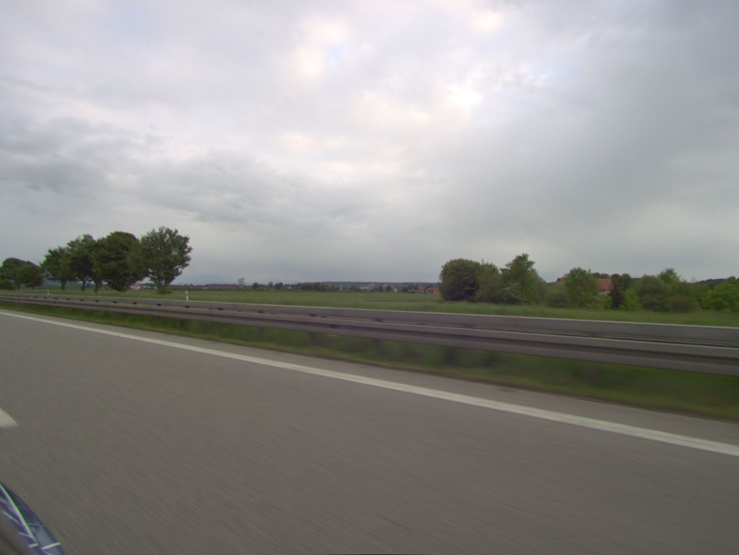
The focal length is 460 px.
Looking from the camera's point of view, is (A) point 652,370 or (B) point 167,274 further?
(B) point 167,274

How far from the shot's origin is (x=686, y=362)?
5.35 meters

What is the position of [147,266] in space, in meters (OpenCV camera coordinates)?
(-30.46, -1.49, 64.03)

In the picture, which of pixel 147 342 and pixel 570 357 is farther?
pixel 147 342

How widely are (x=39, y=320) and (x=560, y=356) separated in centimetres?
2085

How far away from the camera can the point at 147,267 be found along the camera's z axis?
6432cm

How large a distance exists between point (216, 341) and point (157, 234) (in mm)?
59326

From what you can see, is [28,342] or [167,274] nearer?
[28,342]

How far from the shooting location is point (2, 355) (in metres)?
9.75

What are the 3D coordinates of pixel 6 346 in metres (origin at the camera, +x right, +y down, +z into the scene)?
(-8.77, 1.63, 11.34)

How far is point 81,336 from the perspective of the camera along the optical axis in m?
13.2

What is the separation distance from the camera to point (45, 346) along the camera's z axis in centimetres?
1118

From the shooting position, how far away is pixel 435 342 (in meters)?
7.64

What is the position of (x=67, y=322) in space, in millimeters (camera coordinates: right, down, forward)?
(-11714, 1697, 18161)

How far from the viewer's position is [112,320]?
17473 millimetres

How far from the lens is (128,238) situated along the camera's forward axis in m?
77.0

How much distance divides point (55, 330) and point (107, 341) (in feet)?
14.2

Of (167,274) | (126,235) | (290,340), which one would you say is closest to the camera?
(290,340)

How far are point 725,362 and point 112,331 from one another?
15118 millimetres

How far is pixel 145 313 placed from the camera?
15.6 m

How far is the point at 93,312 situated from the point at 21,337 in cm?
719

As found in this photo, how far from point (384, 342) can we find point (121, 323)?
1132 cm

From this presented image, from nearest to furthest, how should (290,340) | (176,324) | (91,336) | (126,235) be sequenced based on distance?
(290,340)
(91,336)
(176,324)
(126,235)
